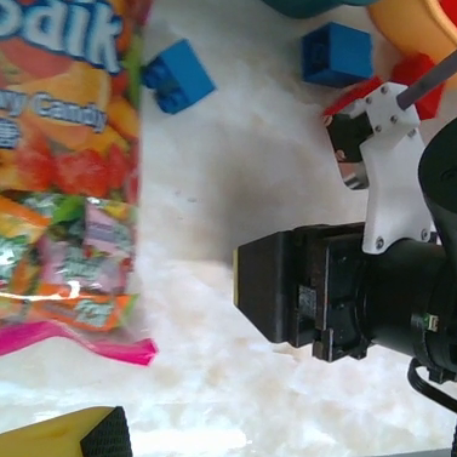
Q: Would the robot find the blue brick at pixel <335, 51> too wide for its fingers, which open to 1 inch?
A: Yes
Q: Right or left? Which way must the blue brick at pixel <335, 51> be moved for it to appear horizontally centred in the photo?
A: left
